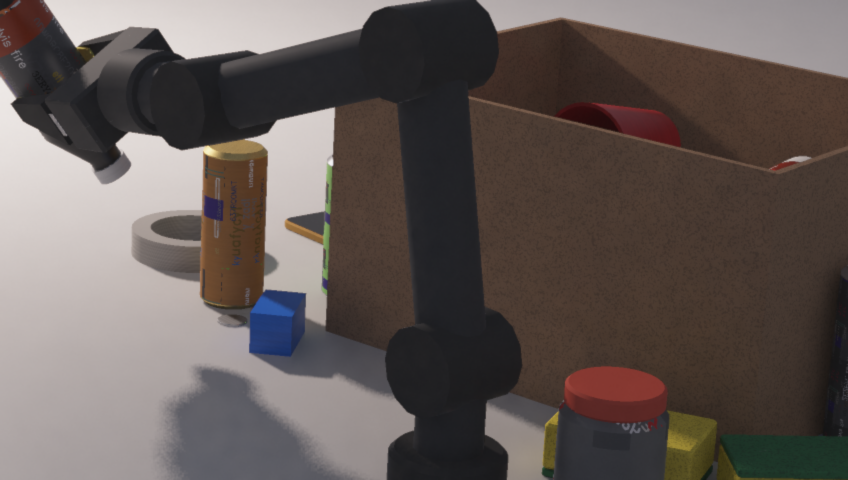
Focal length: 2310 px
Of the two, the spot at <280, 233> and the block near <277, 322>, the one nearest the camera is the block near <277, 322>.
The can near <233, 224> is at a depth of 189 centimetres.
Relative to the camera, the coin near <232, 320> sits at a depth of 188 centimetres.
